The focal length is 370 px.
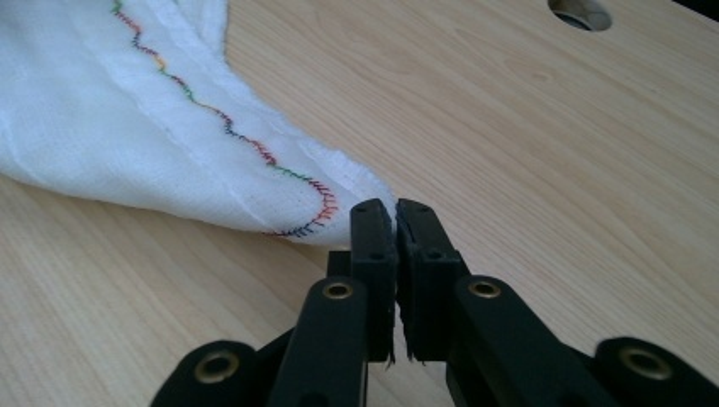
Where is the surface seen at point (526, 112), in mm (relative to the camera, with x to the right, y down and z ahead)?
(96, -52, 210)

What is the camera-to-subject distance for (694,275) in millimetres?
167

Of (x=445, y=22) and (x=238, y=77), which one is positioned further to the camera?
(x=445, y=22)

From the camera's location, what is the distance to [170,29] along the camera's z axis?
7.77 inches

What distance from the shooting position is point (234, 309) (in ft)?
0.441

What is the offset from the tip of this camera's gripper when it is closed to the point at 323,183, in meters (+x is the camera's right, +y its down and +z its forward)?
(-0.021, -0.013, 0.009)

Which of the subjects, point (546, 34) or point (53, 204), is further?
point (546, 34)

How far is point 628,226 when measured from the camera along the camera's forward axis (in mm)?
177

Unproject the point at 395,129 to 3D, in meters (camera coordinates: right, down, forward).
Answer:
(0.019, -0.038, 0.190)

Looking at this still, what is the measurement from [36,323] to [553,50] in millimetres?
305

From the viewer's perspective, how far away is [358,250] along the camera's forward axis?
0.077 meters

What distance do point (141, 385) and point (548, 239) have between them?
6.67 inches

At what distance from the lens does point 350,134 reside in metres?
0.185

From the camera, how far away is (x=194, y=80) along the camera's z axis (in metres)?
0.172

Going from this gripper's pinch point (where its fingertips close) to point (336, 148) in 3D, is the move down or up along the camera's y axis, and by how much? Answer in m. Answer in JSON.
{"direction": "up", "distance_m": 0.033}

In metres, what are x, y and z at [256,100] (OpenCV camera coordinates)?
(-0.048, -0.048, 0.173)

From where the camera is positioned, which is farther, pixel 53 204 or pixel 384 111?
pixel 384 111

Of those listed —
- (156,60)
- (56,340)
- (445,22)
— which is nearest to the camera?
(56,340)

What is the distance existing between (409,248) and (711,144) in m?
0.242

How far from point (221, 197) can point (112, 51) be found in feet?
0.414

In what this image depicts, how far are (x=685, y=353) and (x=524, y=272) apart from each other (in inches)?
2.69

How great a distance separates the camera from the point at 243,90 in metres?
0.175

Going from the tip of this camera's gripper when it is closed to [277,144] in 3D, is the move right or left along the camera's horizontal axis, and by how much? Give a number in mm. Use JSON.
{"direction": "left", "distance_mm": 39}

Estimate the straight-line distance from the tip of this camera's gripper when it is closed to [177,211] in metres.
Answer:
0.067

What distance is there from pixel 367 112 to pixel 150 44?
0.115m

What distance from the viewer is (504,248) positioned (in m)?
0.162

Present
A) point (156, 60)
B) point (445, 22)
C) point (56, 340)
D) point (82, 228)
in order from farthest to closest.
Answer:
point (445, 22), point (156, 60), point (82, 228), point (56, 340)
